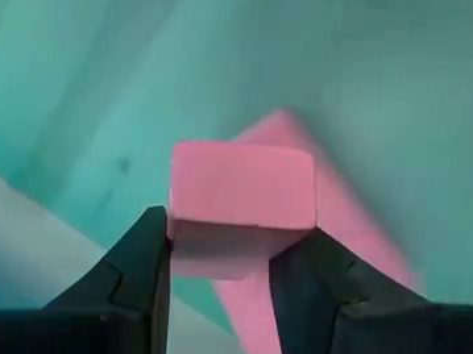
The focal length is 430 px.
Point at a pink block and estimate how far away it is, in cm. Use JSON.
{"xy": [243, 184], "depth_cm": 7.5}
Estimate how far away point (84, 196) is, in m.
0.20
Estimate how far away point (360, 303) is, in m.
0.06
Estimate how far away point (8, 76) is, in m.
0.18
